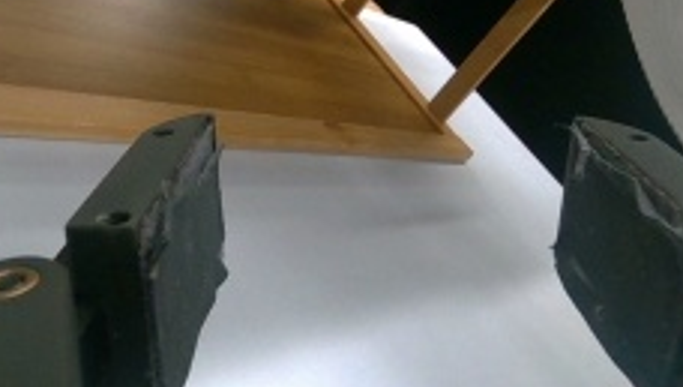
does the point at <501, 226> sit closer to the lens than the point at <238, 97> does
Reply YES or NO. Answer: NO
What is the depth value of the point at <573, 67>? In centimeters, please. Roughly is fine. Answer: 128 cm
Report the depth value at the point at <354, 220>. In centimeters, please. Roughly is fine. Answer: 36 cm
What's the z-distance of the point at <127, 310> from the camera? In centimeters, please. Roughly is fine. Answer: 8 cm
